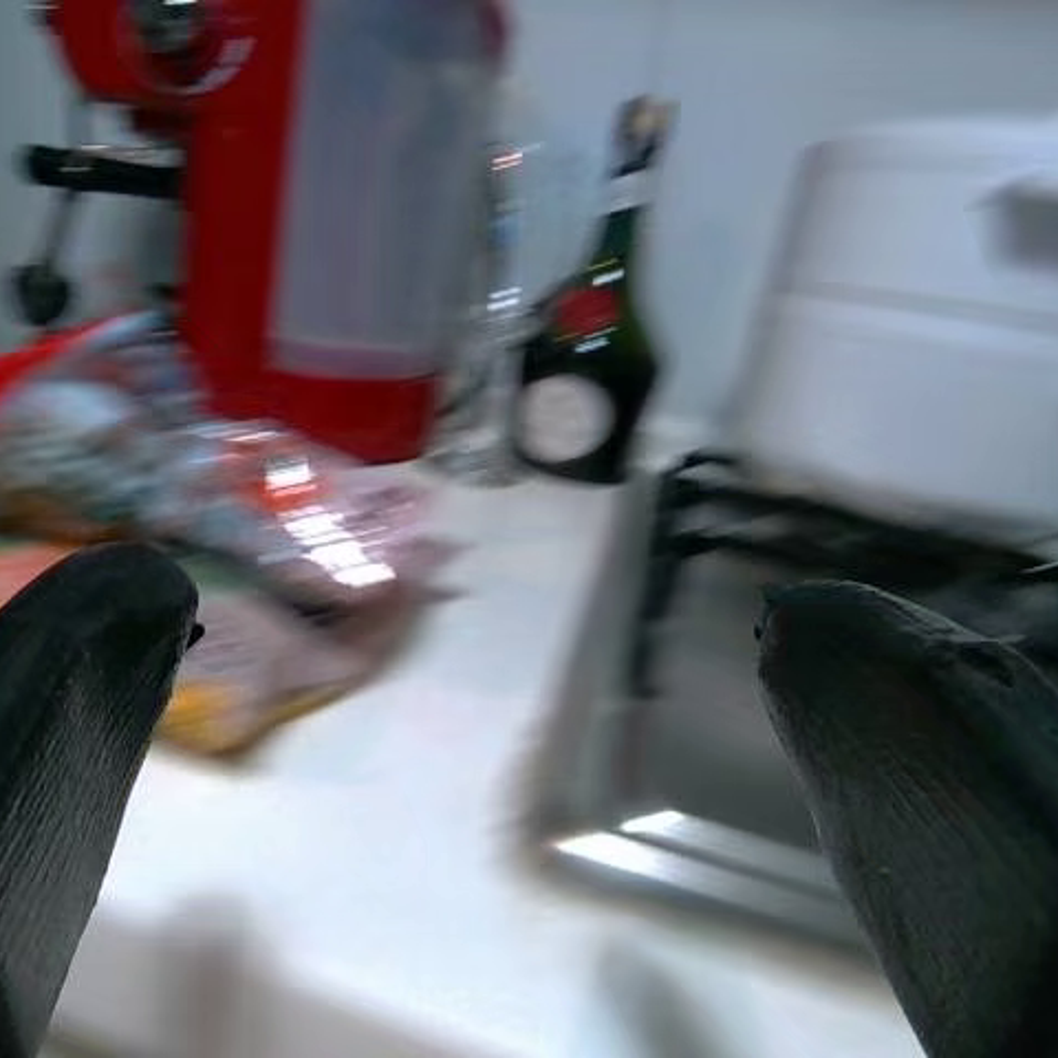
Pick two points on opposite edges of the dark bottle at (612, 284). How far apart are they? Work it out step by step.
Actual size ≈ 23.9 cm
Edges: (556, 475), (666, 107)
Apparent size = √((666 − 556)² + (475 − 107)²) = 384 px
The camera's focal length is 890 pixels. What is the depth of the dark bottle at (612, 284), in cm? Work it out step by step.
Depth = focal length × actual size / apparent size = 890 × 23.9 / 384 = 55.4 cm
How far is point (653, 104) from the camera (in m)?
0.553
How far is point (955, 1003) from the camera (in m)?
0.072
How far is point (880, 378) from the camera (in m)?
0.391
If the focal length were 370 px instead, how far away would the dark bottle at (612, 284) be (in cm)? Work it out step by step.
Depth = focal length × actual size / apparent size = 370 × 23.9 / 384 = 23.0 cm
